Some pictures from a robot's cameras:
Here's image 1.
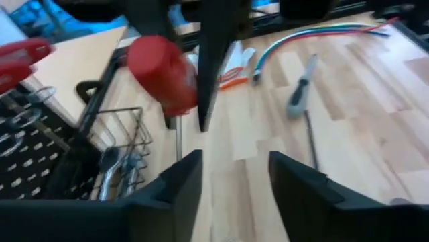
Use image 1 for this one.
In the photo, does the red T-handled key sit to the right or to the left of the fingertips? Left.
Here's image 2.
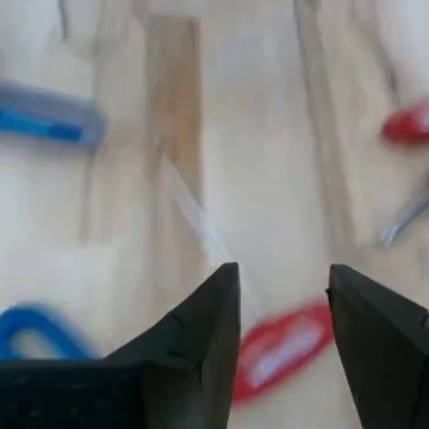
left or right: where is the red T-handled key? Right.
